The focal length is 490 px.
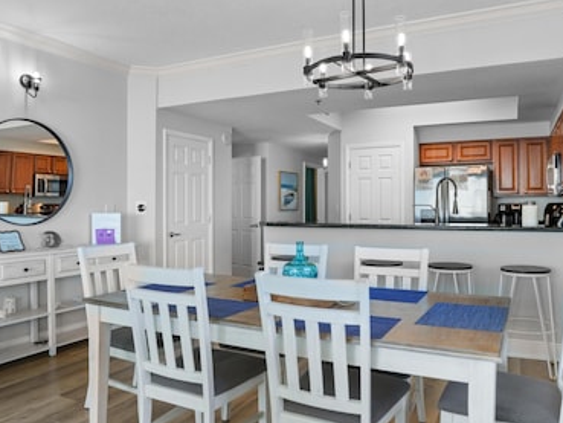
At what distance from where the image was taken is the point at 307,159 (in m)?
10.2

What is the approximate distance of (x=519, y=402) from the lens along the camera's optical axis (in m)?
1.82

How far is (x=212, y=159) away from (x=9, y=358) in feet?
10.2

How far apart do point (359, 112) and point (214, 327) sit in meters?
5.34

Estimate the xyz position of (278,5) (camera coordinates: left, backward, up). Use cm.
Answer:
(2, -350, 146)

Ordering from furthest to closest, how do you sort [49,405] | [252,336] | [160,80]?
[160,80], [49,405], [252,336]

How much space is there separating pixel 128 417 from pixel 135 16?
279 centimetres

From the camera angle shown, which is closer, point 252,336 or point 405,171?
point 252,336

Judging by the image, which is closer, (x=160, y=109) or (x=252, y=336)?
(x=252, y=336)

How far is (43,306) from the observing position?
4160mm

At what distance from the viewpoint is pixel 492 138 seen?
21.7 ft

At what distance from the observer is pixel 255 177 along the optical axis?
27.7ft

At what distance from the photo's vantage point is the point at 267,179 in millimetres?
8455

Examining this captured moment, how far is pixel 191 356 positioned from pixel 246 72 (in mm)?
3203

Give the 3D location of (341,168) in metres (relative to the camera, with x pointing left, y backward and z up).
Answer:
(-0.85, -6.98, 0.61)

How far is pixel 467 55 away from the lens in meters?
3.66

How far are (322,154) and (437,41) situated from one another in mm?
6806

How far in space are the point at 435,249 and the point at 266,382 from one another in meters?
2.27

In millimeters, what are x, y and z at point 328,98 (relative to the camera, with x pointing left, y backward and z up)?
(-468, -4829, 1108)

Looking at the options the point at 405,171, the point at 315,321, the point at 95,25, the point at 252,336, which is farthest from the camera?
the point at 405,171

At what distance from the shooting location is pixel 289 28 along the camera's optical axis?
12.9ft

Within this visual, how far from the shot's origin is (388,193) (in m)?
6.68

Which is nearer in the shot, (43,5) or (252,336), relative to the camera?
(252,336)
